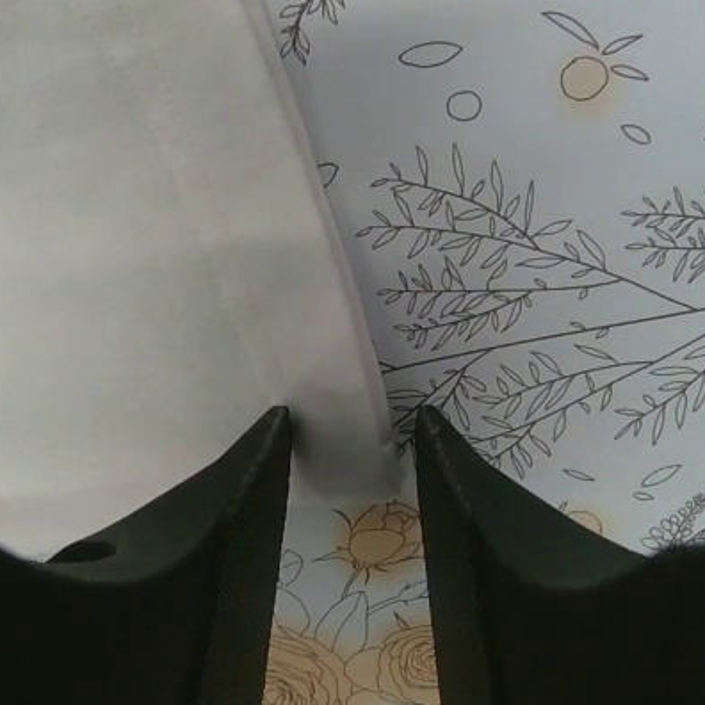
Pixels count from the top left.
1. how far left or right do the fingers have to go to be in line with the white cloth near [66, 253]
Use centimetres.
5.8 centimetres to the left
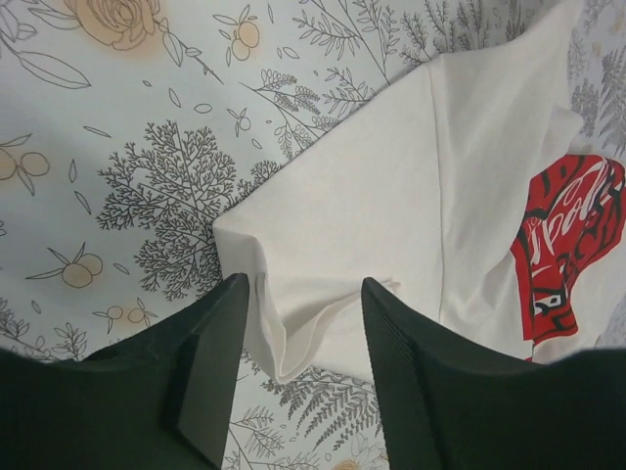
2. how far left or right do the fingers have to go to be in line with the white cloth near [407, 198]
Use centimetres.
6.7 centimetres to the right
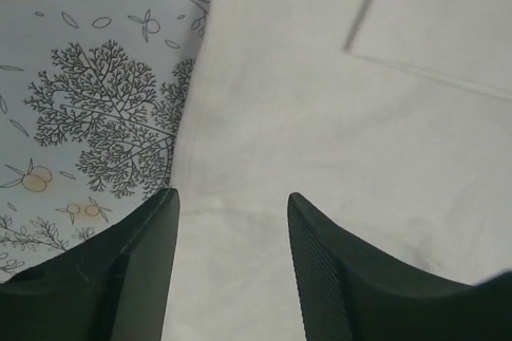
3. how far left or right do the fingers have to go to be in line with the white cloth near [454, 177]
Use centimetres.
12.9 centimetres to the right
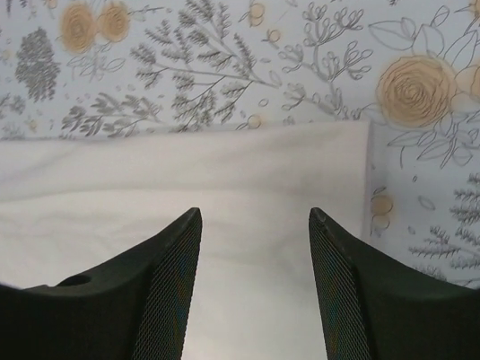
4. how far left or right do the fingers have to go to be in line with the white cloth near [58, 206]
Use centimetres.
17.6 centimetres to the left
